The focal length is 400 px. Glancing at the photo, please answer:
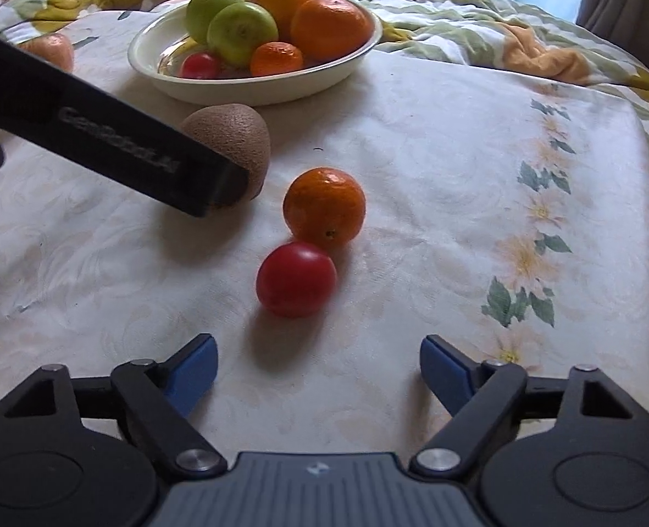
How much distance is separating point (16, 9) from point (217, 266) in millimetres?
1144

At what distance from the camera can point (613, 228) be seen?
198 millimetres

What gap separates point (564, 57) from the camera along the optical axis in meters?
0.663

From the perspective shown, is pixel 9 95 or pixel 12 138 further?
pixel 12 138

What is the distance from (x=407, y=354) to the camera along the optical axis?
164 mm

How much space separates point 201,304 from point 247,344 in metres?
0.029

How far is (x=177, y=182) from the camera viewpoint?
0.142m

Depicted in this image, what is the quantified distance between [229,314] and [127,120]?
9.2 centimetres

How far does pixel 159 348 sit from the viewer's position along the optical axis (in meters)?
0.163

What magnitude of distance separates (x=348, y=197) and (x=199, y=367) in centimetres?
9.4

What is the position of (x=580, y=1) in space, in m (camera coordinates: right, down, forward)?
(0.901, -0.896, 0.999)

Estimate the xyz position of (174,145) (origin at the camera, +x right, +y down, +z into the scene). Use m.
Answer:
(-0.052, -0.041, 0.132)

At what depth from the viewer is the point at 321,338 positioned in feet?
0.553

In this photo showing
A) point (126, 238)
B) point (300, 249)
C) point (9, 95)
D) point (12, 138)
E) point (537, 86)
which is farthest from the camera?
point (537, 86)

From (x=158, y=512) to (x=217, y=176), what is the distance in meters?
0.127

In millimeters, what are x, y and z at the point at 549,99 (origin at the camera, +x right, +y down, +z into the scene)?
(191, -136, 289)

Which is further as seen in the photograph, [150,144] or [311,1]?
[311,1]

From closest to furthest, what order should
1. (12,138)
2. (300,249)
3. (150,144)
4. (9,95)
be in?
(9,95), (150,144), (300,249), (12,138)

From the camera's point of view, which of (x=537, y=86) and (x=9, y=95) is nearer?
(x=9, y=95)

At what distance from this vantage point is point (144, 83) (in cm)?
28.6

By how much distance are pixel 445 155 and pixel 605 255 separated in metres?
0.113

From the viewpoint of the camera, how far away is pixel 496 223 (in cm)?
20.5

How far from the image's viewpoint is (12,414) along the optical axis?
0.211 ft
